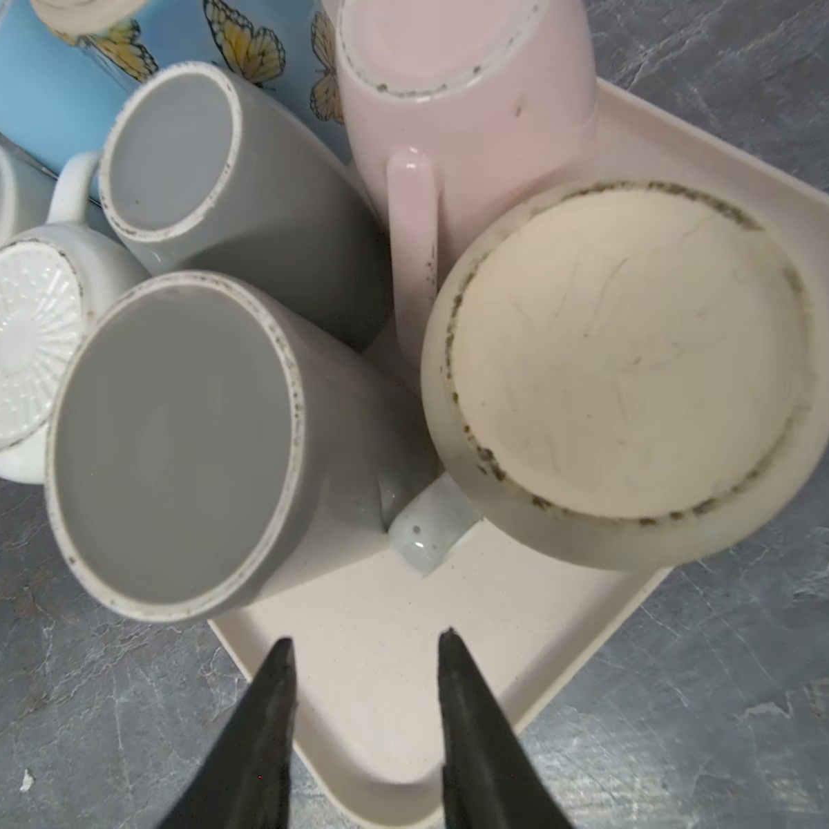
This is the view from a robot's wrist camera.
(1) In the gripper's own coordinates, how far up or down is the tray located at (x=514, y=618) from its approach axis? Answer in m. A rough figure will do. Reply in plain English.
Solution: Shift 0.06m down.
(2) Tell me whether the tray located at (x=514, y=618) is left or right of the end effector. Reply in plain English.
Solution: That's right.
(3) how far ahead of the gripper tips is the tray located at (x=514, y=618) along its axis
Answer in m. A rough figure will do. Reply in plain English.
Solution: That'd be 0.06m.
